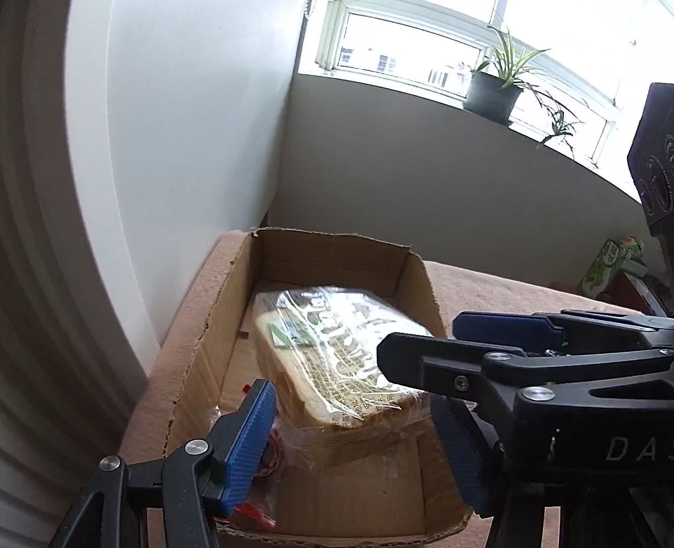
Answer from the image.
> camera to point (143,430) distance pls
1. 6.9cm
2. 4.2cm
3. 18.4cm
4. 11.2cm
3
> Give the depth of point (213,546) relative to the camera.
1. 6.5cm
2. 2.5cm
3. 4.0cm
3
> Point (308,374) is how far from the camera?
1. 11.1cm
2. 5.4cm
1
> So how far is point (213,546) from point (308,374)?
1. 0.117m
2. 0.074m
2
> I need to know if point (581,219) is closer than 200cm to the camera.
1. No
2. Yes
2
